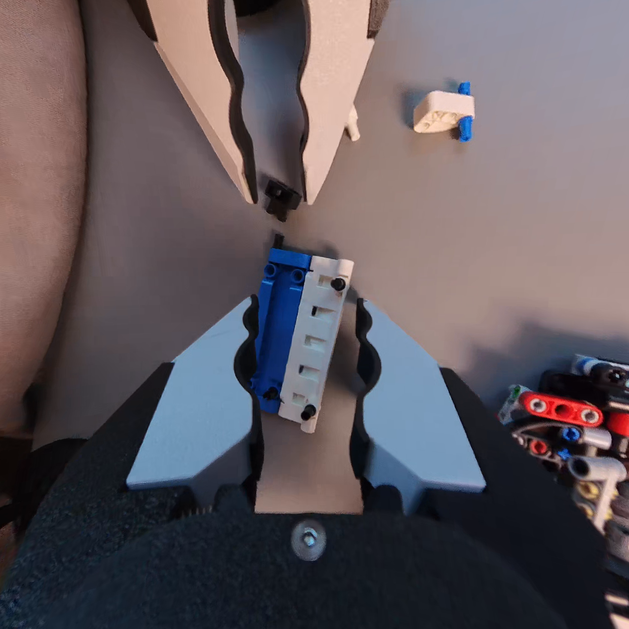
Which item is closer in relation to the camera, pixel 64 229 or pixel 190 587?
pixel 190 587

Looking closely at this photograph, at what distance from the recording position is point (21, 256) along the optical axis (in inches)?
7.17

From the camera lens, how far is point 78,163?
0.198 meters

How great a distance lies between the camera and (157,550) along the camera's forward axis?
46 millimetres

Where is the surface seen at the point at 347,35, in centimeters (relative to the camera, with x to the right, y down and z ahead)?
(1.1, -8.8, 10.1)

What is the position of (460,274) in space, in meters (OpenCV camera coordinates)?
(0.070, -0.018, 0.144)

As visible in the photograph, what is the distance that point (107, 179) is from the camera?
0.205 m

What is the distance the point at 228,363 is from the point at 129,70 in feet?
0.720

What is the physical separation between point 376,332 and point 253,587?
0.080m

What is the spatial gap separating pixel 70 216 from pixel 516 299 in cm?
26.2

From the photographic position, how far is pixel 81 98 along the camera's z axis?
7.85 inches

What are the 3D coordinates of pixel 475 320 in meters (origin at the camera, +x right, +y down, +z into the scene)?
(0.077, 0.003, 0.143)

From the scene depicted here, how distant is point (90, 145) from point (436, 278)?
0.785ft

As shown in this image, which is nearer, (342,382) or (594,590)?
(594,590)

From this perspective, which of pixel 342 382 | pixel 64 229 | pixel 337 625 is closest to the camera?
pixel 337 625

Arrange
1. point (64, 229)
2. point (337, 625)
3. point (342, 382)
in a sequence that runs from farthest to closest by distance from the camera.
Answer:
point (64, 229) > point (342, 382) > point (337, 625)

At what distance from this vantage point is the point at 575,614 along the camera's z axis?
4.3 centimetres

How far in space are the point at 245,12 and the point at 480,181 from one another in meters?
0.156

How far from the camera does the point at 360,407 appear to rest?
0.257ft

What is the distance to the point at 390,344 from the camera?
102 mm

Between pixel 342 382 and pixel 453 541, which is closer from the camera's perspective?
pixel 453 541

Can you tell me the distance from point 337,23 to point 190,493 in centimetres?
13.7

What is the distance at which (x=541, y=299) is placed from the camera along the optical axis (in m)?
0.135
